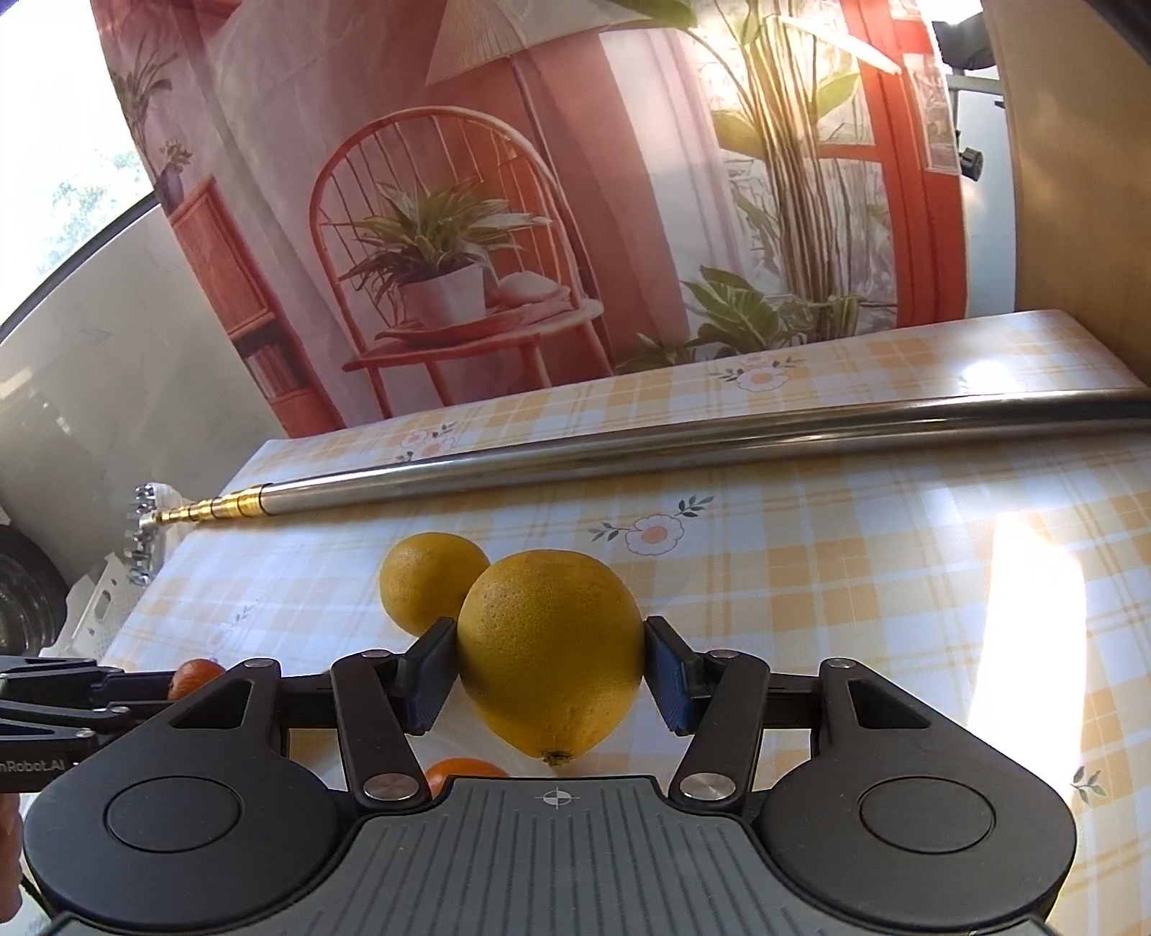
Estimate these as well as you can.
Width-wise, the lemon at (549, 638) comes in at 4.4 cm.
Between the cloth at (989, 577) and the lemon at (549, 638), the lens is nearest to the lemon.
